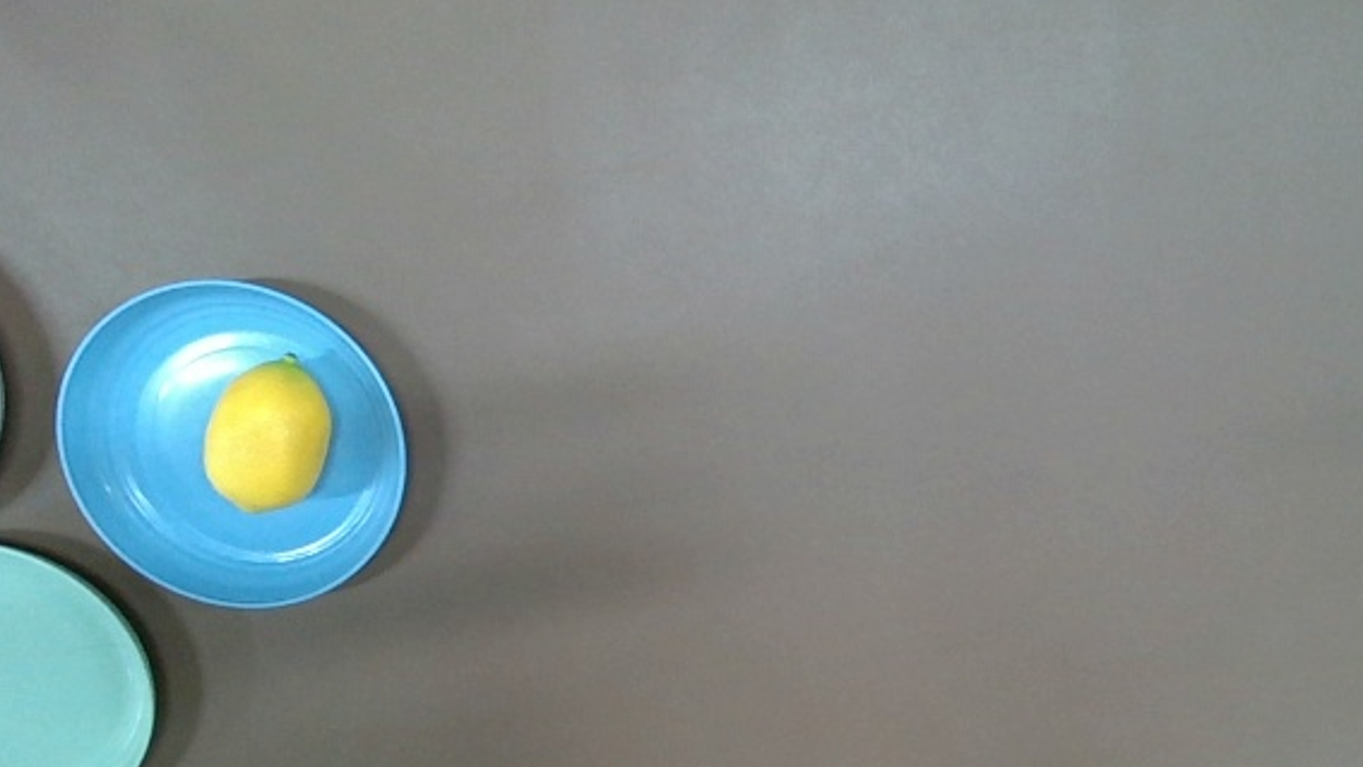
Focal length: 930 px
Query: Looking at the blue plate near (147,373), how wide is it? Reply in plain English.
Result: My estimate is 19.7 cm.
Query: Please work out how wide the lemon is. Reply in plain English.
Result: About 7.3 cm, judging by the image.
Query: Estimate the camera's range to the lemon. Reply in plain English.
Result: Close to 49.8 cm.
